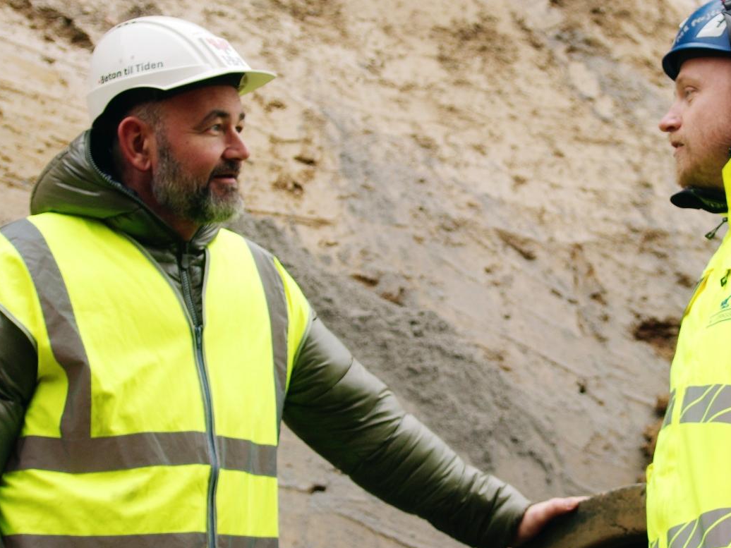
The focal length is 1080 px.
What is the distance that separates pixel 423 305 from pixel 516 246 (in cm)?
97

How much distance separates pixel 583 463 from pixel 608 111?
3.42m

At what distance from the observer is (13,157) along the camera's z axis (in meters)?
6.07

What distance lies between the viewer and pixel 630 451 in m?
5.99

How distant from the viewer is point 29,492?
2.87m

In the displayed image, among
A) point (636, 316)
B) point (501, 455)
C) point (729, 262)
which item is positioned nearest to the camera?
point (729, 262)

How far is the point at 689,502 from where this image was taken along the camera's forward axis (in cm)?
252

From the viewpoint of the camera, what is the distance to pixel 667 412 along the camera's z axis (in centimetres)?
273

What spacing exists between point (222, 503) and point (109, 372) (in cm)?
48

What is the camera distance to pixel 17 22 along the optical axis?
6775 millimetres

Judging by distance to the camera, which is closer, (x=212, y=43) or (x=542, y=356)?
(x=212, y=43)

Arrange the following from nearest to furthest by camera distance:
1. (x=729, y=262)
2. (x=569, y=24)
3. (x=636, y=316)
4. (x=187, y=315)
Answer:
(x=729, y=262), (x=187, y=315), (x=636, y=316), (x=569, y=24)

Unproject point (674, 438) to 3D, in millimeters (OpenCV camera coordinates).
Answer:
(771, 411, 2636)

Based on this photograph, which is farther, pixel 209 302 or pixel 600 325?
pixel 600 325

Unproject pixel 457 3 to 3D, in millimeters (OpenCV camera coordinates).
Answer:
(723, -2127, 8435)

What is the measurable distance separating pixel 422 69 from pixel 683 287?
2.45 meters

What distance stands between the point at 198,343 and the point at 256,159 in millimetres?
3611

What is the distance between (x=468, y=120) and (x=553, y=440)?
8.72 feet

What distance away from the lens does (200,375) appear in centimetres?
315

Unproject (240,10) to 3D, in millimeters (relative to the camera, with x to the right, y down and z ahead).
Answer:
(-853, -1826, 7587)

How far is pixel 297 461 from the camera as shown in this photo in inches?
211

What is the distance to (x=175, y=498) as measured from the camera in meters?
2.98

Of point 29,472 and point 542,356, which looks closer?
point 29,472
